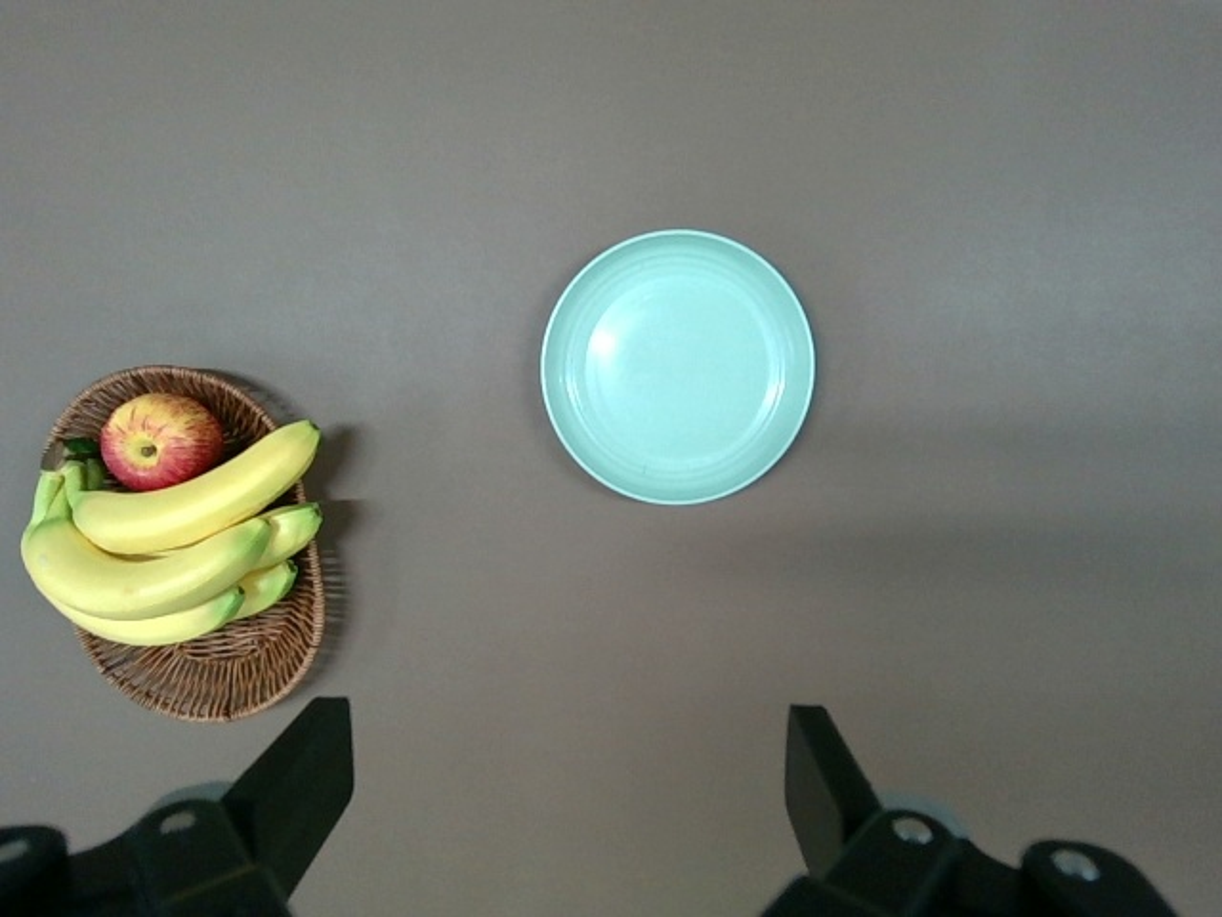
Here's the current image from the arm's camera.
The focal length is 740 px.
**To describe the apple compared to the mint-green plate at 676,362 in real life, which word is accurate, bigger or smaller?
A: bigger
B: smaller**
B

**Suppose you set the apple and the mint-green plate at 676,362 one over the other. Which one could be fully concealed beneath the other, the mint-green plate at 676,362 or the apple?
A: the apple
B: the mint-green plate**
A

**Suppose a sheet of paper hides the photo's left half. Would most of the apple be hidden?
A: yes
B: no**
A

